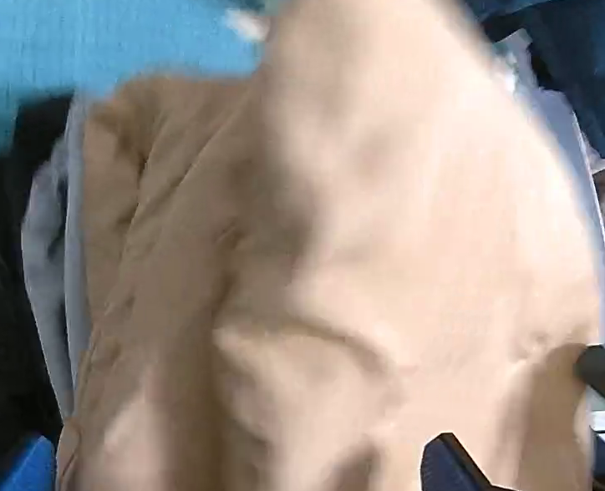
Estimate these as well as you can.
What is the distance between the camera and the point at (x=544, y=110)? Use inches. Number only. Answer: 31.3
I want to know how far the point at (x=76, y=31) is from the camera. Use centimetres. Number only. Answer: 21.4
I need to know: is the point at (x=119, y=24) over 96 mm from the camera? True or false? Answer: True
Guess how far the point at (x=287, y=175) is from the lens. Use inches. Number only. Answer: 4.1
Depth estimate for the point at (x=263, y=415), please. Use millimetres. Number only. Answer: 96
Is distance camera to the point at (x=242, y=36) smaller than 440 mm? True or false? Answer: True
